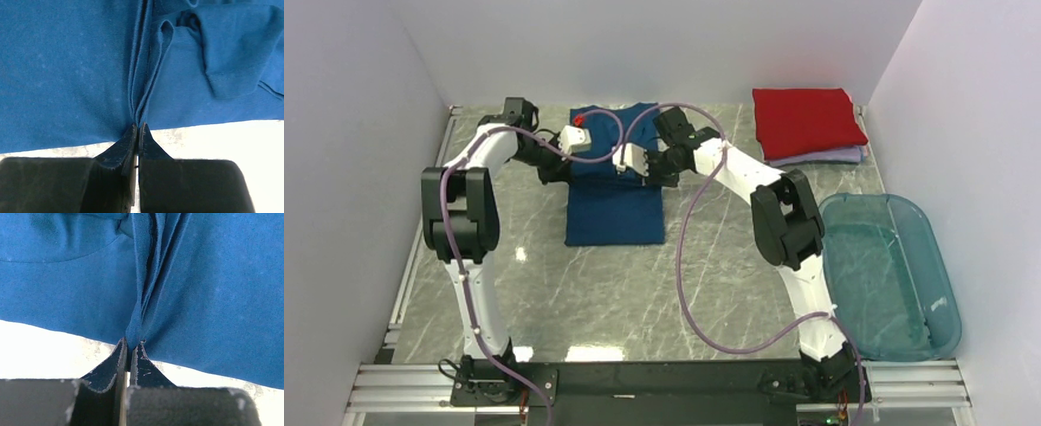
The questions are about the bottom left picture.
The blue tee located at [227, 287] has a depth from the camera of 6.9 inches.
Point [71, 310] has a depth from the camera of 7.4 inches.
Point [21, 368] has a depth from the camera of 8.0 inches.
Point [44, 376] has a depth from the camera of 8.0 inches.
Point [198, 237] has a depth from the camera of 6.8 inches.
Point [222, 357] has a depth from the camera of 7.2 inches.
